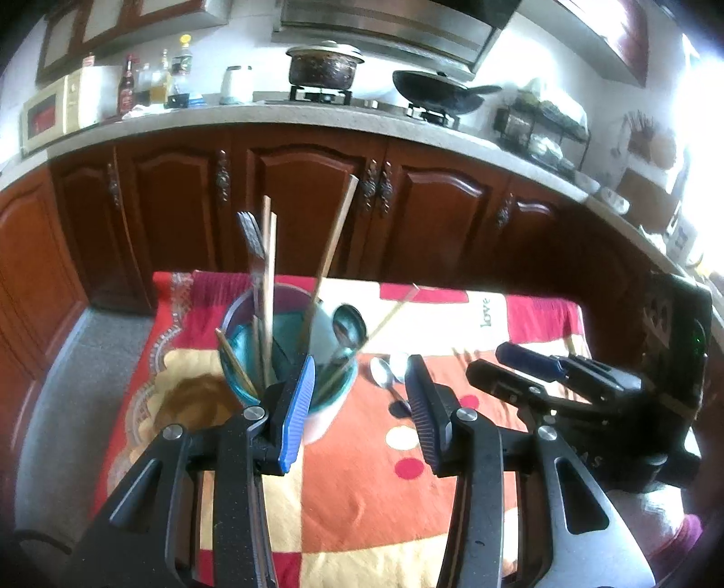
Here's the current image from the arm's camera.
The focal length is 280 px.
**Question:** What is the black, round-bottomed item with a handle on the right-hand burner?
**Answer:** A wok

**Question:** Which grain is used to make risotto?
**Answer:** Rice

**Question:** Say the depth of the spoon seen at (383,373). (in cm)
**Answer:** 37.0 centimeters

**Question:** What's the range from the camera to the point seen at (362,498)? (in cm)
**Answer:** 24.0 centimeters

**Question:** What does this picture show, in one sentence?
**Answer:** A gripper reaches over a table with a colourful cloth and a container of utensils, in a kitchen with dark wooden cabinets, and another robot gripper is on the right.

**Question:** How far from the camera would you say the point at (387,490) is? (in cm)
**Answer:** 25.0 centimeters

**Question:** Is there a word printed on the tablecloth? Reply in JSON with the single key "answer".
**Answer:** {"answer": "yes"}

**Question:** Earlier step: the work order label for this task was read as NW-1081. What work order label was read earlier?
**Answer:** NW-1081

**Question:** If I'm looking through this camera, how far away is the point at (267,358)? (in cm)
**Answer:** 25.9 centimeters

